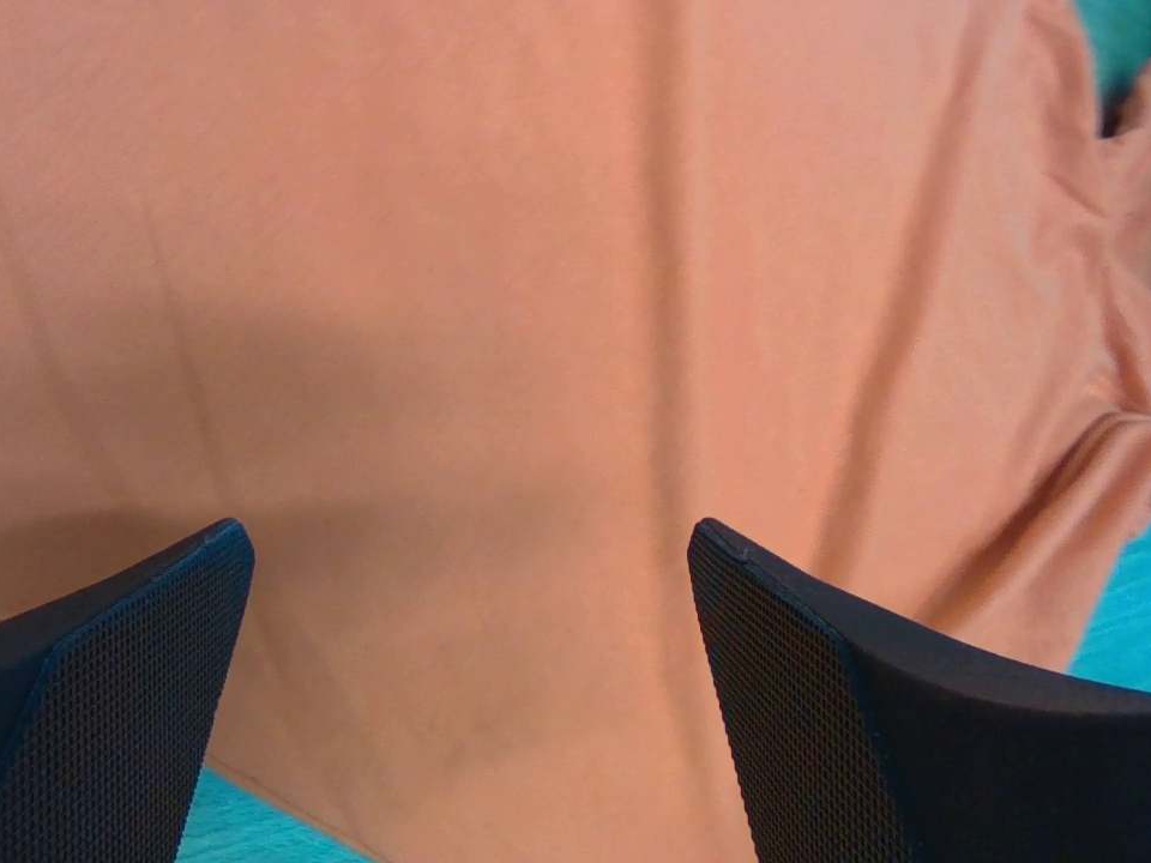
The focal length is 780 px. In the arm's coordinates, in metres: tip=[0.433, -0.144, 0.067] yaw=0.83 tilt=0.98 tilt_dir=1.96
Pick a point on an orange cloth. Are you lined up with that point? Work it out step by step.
Orange cloth: at (483, 289)
Where the gripper would land if lowered vertically: (364, 514)
Error right in the picture ~ 0.032 m
Error up in the picture ~ 0.058 m
Picture right, in the arm's axes = (cos(yaw), sin(yaw)) = (cos(0.83), sin(0.83)) = (0.675, 0.738)
Picture up, in the arm's axes = (-sin(yaw), cos(yaw)) = (-0.738, 0.675)
Move = error right * picture right + error up * picture up = 0.032 * (0.675, 0.738) + 0.058 * (-0.738, 0.675) = (-0.021, 0.063) m
Target = tip + move = (0.433, -0.144) + (-0.021, 0.063) = (0.412, -0.081) m
Length of the move = sqrt((-0.021)**2 + 0.063**2) = 0.066 m
Lined up (within 0.02 m)? 0.066 >= 0.02, so no
